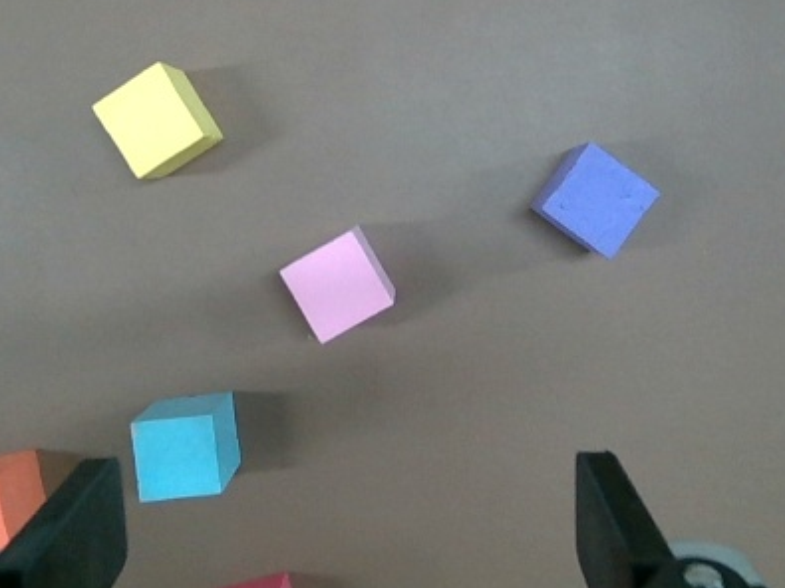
After rotating this photo by 360 degrees, is the yellow cube at (156,120) to the left or right of the pink block at (338,285)?
left
If this photo were printed on thin paper, held up to a light and viewed from the back, on which side would the yellow cube at (156,120) be: left or right?
right
